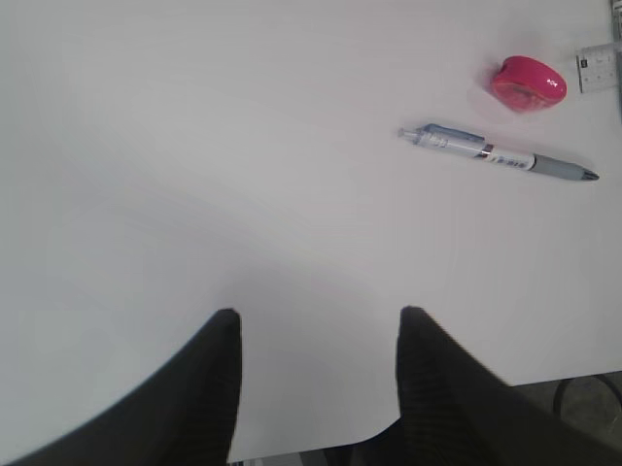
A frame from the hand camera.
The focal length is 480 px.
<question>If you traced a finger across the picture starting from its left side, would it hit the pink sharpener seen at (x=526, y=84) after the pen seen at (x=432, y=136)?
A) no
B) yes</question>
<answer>B</answer>
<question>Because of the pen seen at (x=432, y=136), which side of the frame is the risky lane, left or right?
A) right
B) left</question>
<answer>A</answer>
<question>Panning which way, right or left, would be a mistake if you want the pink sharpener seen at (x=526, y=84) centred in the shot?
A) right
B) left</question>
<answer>B</answer>
